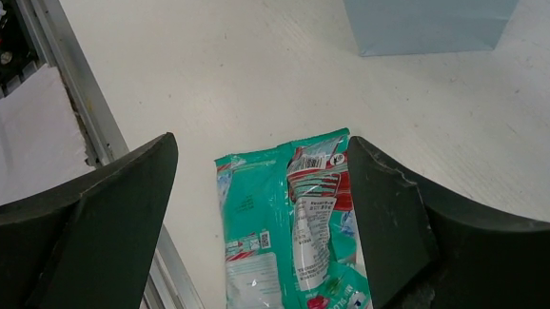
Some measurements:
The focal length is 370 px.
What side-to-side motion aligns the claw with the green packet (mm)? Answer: It comes to 13 mm to the right.
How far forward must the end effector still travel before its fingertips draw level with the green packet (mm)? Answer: 38 mm from the fingertips.
